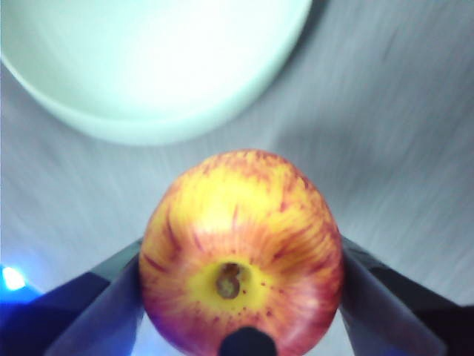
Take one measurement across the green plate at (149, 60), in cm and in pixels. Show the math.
Actual size: about 15.1 cm
Opposite edges: (11, 72), (275, 72)
Size in the image = 275 - 11 = 264 px
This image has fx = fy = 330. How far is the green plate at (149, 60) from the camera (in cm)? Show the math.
Distance = focal length * actual size / size in the image = 330 * 15.1 / 264 = 18.9 cm
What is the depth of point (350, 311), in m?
0.11
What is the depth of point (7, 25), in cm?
20.6
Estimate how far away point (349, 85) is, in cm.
19.8
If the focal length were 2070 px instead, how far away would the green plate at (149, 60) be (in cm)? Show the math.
Distance = focal length * actual size / size in the image = 2070 * 15.1 / 264 = 118.4 cm
